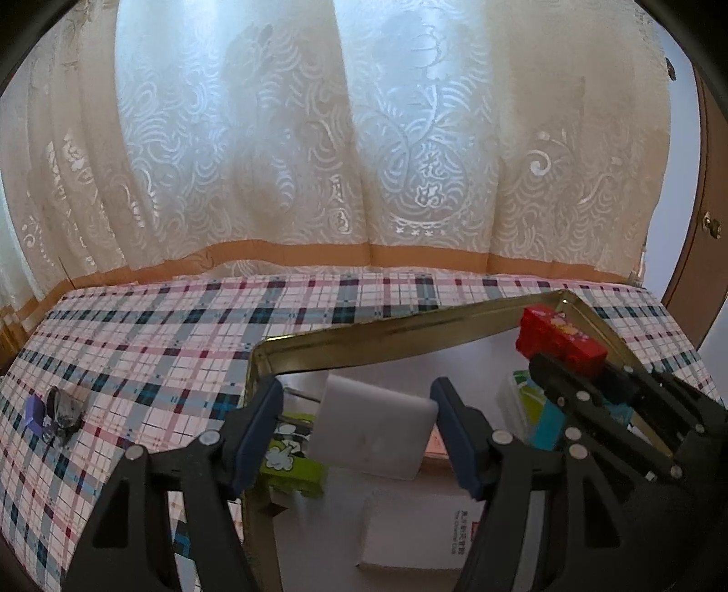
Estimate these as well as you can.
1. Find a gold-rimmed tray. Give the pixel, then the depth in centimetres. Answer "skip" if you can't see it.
(x=386, y=332), 19 centimeters
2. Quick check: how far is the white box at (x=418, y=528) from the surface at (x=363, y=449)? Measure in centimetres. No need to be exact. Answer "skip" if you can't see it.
roughly 5 centimeters
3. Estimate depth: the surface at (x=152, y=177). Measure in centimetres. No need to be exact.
roughly 24 centimeters
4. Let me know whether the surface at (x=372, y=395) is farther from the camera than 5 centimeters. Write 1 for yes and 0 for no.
1
